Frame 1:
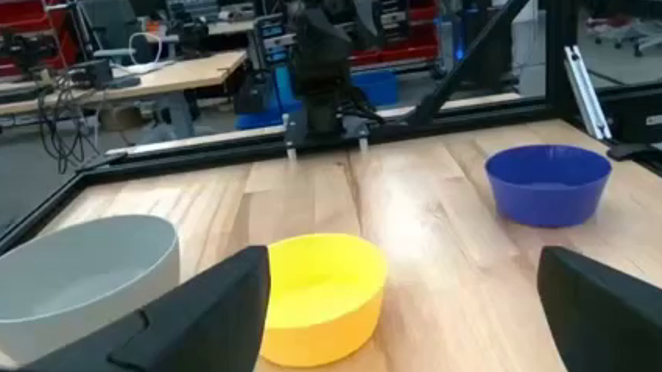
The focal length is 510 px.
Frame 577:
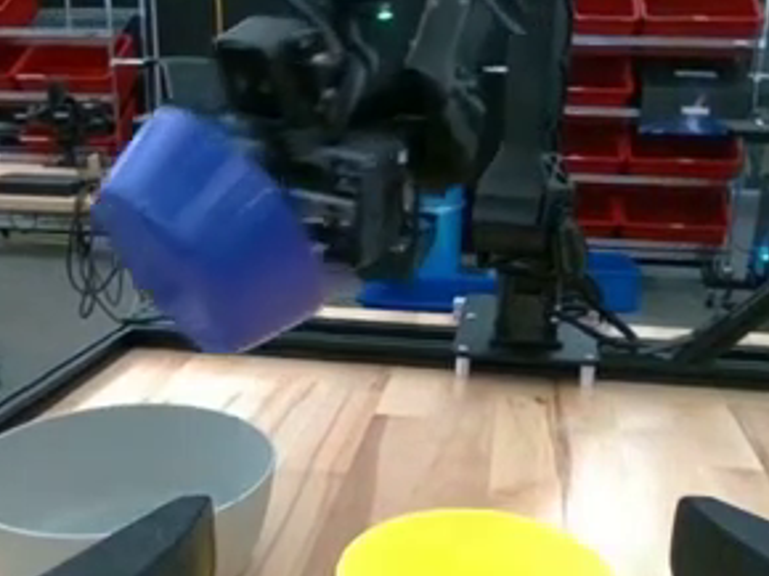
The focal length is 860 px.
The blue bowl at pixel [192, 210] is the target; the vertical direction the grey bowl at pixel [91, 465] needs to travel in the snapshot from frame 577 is up.
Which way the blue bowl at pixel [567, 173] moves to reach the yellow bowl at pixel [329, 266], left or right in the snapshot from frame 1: left.
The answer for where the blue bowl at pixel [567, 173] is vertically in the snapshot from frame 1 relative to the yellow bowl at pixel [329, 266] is up.
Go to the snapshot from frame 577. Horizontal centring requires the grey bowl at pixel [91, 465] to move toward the right.
